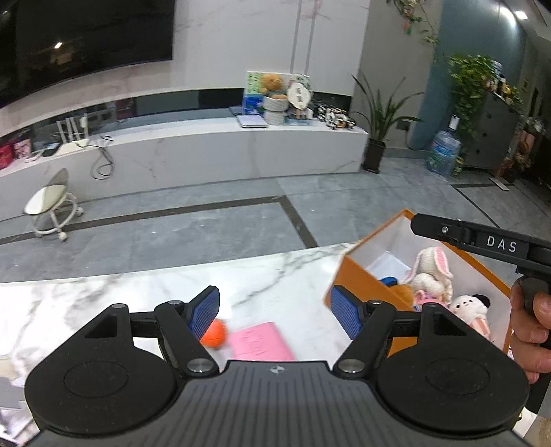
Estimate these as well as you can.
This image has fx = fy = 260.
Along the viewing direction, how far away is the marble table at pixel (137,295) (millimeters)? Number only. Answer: 381
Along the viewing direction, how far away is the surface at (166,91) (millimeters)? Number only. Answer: 1216
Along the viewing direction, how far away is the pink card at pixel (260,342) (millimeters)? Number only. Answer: 332
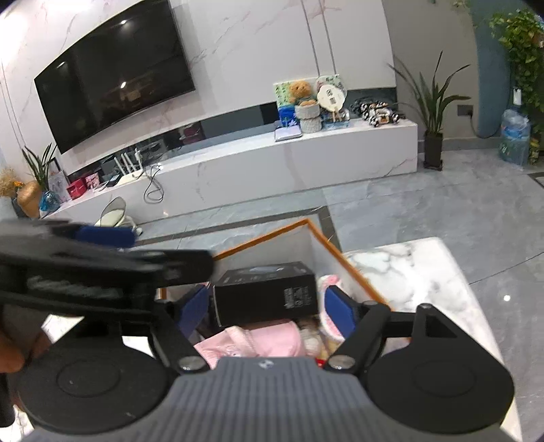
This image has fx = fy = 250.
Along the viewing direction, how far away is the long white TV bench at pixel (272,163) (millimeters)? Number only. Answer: 1375
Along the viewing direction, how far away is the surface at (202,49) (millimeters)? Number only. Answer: 1198
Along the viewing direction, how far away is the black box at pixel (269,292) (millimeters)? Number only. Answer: 240
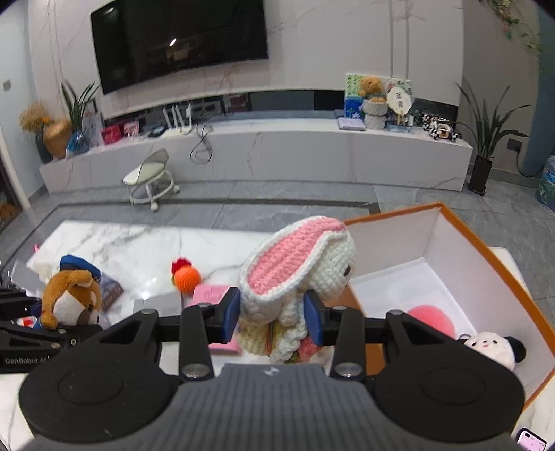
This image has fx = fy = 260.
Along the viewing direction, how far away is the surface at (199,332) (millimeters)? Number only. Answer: 78
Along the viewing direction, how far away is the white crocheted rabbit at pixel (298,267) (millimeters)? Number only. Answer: 133
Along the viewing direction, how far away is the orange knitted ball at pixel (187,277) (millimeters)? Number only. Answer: 373
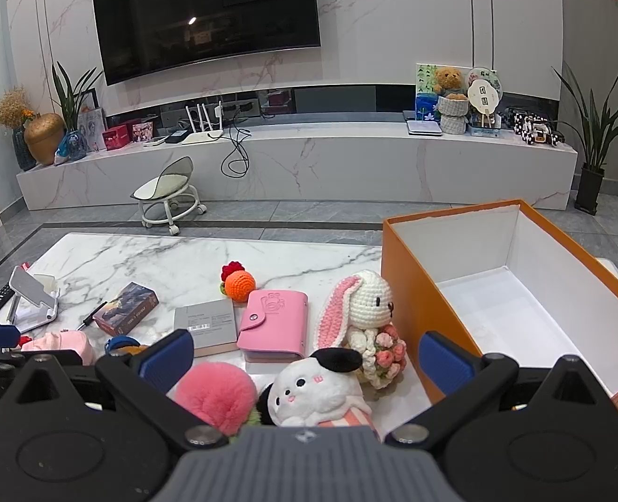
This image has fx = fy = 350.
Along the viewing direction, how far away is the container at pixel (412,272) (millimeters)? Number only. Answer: 340
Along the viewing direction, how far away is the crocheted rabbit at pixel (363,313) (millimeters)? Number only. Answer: 323
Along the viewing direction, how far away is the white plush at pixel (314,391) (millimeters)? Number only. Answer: 273
